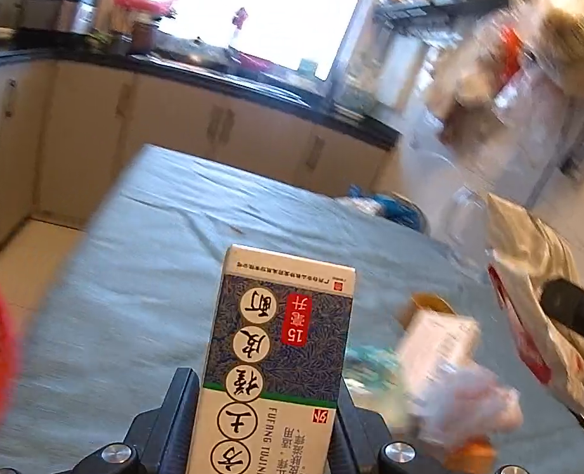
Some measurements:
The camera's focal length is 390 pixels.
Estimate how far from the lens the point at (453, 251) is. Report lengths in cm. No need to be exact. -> around 68 centimetres
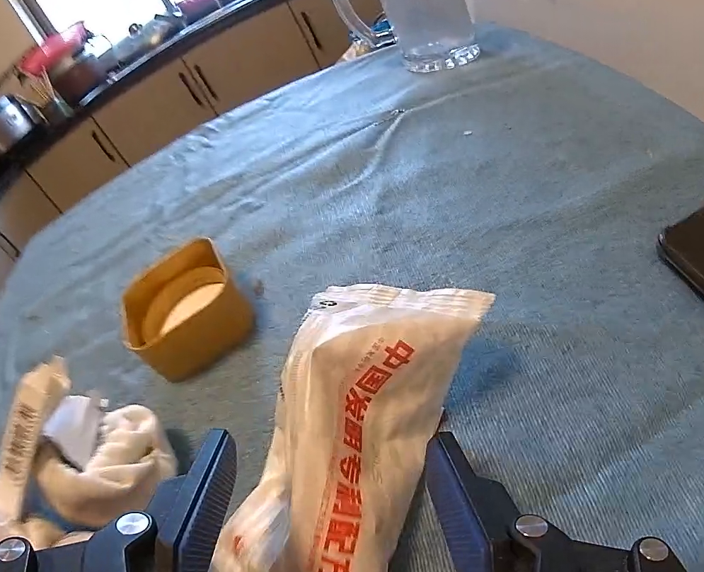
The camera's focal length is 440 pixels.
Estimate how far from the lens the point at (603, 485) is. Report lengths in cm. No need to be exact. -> around 11 centimetres
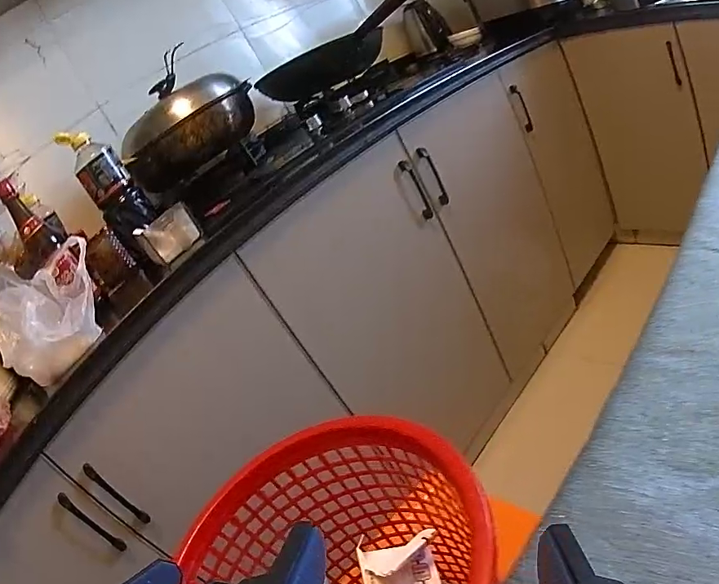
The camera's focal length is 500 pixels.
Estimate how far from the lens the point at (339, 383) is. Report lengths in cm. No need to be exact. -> around 85 centimetres
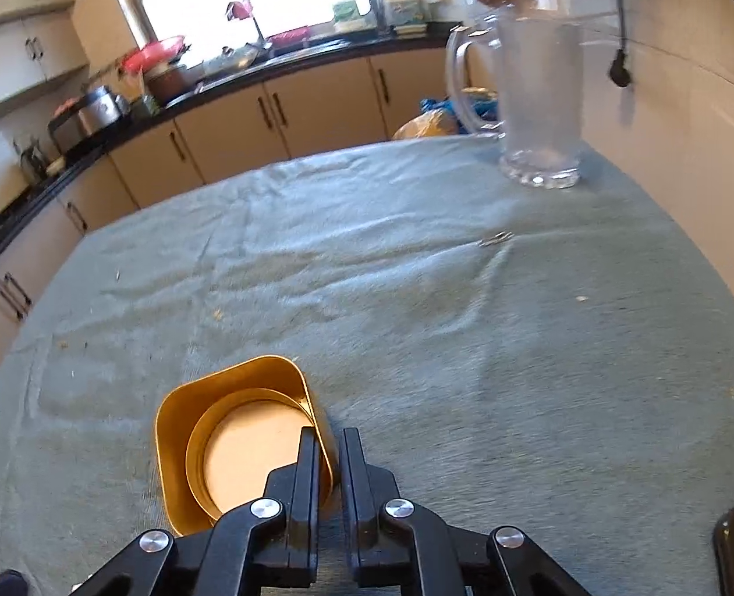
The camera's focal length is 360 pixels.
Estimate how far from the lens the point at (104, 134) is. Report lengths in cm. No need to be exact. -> around 108 centimetres
